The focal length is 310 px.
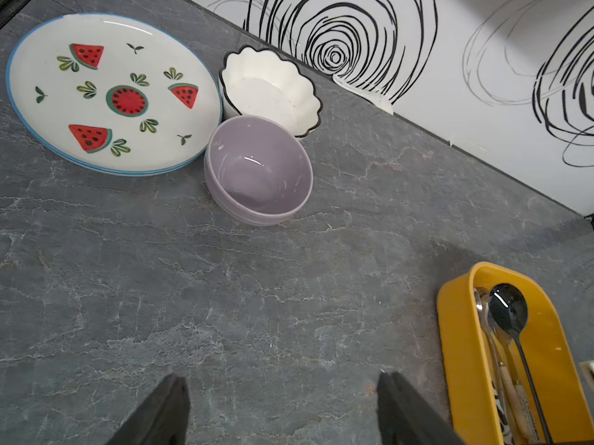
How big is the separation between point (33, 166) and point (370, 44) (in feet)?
1.649

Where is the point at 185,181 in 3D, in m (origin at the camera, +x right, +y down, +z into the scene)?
(-0.124, -0.043, 0.335)

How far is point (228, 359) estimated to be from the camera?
0.944ft

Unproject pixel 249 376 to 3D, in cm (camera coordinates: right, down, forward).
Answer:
(-4.5, 13.3, 29.1)

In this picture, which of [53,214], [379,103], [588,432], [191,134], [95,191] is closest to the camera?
[53,214]

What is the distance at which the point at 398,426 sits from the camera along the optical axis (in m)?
0.083

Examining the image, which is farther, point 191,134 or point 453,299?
point 453,299

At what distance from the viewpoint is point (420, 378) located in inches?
14.87

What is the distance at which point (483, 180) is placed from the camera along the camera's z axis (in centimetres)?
62.2

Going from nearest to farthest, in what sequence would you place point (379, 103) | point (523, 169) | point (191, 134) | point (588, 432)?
point (191, 134)
point (588, 432)
point (379, 103)
point (523, 169)

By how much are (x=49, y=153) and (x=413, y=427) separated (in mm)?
352

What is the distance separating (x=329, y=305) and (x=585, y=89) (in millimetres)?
586

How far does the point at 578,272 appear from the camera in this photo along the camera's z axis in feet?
2.119

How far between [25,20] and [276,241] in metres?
0.360

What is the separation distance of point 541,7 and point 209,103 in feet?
1.636

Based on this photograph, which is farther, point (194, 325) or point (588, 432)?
point (588, 432)

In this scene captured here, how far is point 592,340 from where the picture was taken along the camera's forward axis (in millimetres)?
574

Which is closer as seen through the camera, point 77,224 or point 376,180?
point 77,224

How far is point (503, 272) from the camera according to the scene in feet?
1.394

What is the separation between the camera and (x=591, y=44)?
1.629 ft

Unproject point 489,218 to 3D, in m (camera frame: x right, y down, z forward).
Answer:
(0.346, -0.007, 0.579)

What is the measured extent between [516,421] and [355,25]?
1.875 feet

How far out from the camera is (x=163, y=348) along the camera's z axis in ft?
0.877
